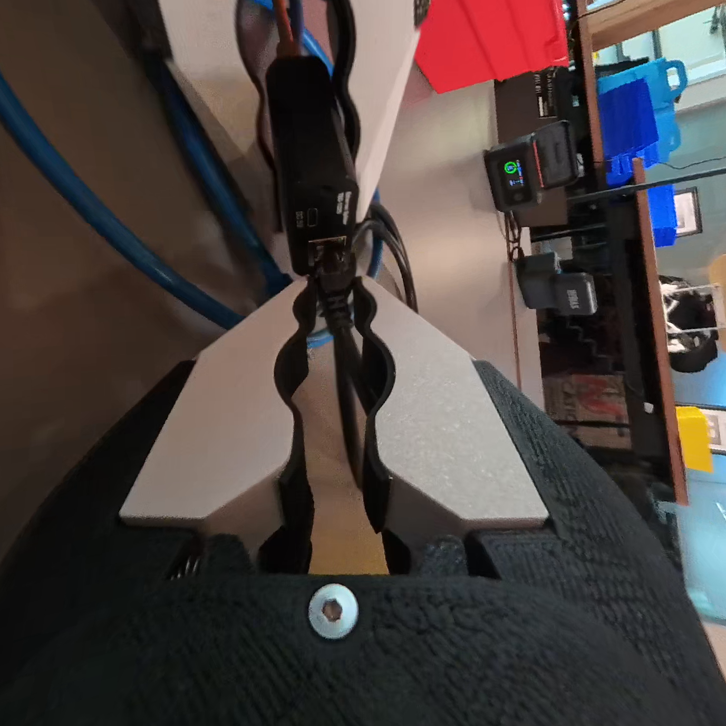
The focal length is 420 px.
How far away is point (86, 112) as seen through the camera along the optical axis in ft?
0.36

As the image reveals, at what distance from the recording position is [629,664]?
0.05 metres

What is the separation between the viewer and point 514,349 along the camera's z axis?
1.850 ft

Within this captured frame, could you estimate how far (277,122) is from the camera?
0.392 ft

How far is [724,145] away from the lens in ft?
10.50

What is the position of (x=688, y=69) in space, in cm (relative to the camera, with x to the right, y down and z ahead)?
(258.9, -237.4, 334.4)

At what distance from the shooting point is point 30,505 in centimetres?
10.1

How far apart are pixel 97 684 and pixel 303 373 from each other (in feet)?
0.23

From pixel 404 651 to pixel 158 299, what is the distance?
11.8 centimetres

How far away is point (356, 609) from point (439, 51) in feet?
1.23

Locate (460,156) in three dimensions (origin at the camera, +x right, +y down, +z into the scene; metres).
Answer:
(0.095, -0.209, 0.413)

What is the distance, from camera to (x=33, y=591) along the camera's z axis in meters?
0.06

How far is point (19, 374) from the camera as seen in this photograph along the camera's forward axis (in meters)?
0.10

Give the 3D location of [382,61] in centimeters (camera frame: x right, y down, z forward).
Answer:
(0.5, -9.1, 11.9)

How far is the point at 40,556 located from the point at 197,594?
26mm

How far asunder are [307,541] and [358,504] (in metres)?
0.04

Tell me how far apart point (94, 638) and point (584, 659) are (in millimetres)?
54

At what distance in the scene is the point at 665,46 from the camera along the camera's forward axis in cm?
340.3
